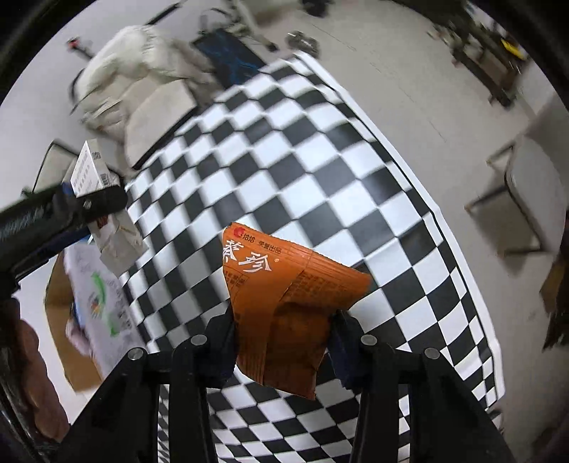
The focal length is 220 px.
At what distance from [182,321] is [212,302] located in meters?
0.067

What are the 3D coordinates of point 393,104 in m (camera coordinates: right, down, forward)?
(0.584, -0.722, 0.879)

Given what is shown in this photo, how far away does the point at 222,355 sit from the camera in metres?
0.070

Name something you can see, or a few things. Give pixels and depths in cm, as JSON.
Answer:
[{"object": "orange packet", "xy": [285, 303], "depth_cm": 8.7}]

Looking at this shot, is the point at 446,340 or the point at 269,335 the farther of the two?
the point at 446,340

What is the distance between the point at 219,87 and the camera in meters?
1.074

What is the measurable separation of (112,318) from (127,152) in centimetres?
87.7

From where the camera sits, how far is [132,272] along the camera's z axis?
31.9 cm

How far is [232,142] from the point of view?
0.921 ft

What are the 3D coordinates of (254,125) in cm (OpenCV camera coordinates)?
(-3.9, -16.0, 27.3)

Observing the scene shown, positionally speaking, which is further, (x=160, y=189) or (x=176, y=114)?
(x=176, y=114)

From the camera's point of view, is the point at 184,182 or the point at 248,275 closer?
the point at 248,275

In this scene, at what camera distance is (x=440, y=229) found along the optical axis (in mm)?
210

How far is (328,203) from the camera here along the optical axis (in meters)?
0.242

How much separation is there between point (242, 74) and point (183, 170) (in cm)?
108.9

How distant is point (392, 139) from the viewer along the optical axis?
0.879 metres

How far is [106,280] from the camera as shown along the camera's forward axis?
0.949ft

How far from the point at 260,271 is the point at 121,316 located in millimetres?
351
